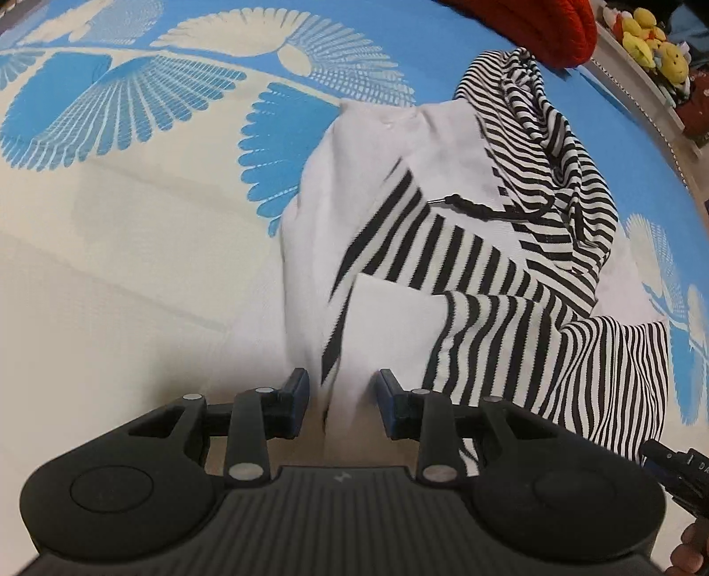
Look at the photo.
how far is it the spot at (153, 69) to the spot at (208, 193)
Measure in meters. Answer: 0.166 meters
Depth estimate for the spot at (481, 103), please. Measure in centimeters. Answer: 28.4 centimeters or so.
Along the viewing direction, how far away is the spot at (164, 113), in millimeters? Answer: Roughly 199 millimeters.
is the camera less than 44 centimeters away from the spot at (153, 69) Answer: yes
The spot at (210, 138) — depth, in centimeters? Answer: The camera is 20.3 centimeters from the spot at (210, 138).
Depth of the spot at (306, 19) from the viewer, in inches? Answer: The camera is 10.8 inches from the spot at (306, 19).
